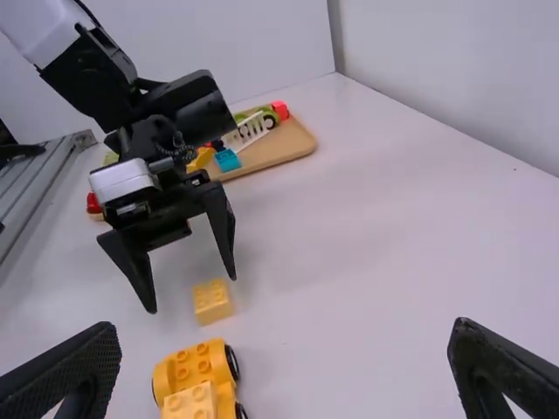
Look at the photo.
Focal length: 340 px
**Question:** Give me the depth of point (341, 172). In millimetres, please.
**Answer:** approximately 488 mm

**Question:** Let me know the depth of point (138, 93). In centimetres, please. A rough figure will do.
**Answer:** approximately 35 cm

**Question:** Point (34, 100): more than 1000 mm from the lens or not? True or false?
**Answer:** false

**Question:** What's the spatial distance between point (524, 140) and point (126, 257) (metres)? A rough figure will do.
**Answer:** approximately 0.49 m

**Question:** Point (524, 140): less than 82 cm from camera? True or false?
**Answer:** true

